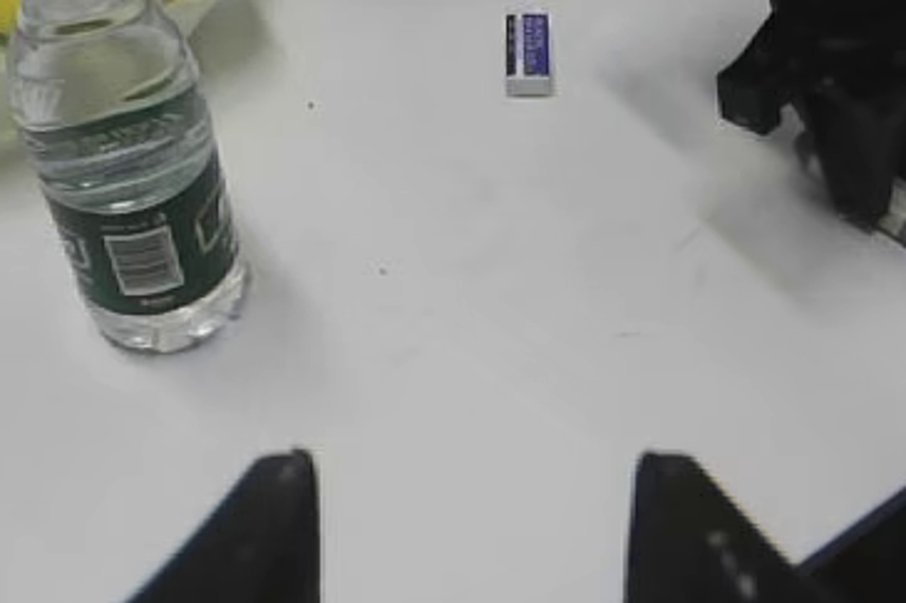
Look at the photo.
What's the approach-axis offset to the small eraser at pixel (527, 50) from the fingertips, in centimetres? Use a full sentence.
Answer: Projected onto the approach axis, the distance from the fingertips to the small eraser at pixel (527, 50) comes to 43 cm.
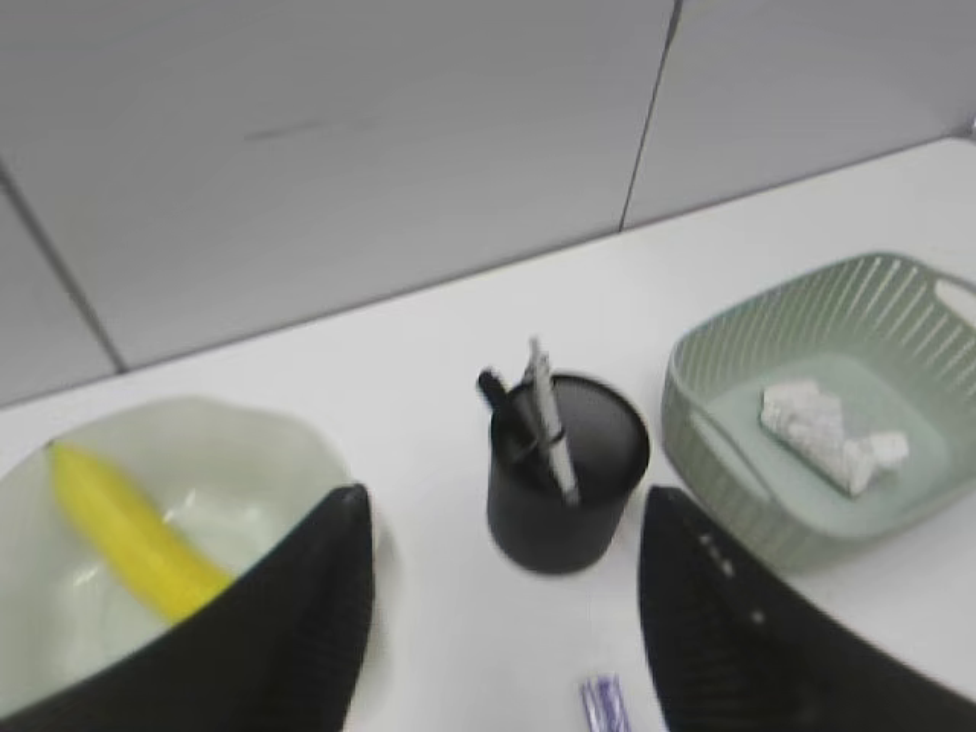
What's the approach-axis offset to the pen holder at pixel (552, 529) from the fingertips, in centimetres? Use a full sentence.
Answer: Projected onto the approach axis, the distance from the fingertips to the pen holder at pixel (552, 529) comes to 21 cm.
